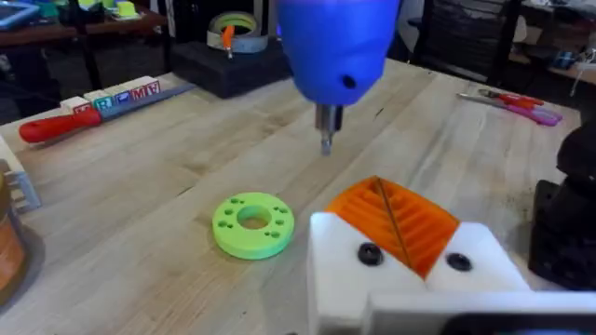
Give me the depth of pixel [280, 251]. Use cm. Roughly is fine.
~36 centimetres
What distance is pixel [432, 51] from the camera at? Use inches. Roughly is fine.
~70 inches
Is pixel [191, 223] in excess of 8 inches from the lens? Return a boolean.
true
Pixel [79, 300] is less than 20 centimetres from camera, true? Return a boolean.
false
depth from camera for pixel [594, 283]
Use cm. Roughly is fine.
~34 centimetres
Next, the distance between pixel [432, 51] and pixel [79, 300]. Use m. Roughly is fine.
~1.88 metres
